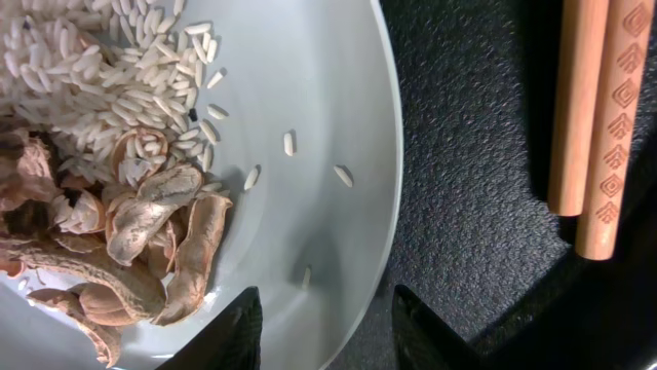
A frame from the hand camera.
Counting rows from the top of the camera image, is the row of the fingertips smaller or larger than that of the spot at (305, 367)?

smaller

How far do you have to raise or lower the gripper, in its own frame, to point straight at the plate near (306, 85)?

5.7 cm up

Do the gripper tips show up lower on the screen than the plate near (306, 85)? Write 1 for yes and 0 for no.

1

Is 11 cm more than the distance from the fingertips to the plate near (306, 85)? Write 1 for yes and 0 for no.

1

